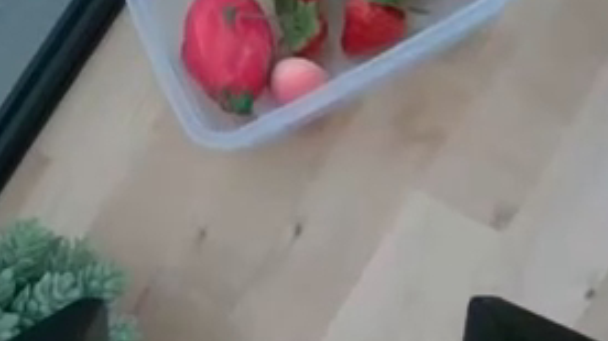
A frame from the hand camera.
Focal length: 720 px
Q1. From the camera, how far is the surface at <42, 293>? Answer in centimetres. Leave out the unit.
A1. 26.7

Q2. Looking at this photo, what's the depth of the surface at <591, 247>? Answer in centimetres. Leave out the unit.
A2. 33.7

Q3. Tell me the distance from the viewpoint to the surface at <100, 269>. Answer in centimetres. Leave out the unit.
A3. 28.2

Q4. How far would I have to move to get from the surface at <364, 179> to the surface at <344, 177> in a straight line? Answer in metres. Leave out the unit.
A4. 0.010

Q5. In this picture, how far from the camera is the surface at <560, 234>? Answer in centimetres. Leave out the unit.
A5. 34.1

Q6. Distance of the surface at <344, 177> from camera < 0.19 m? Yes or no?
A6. no

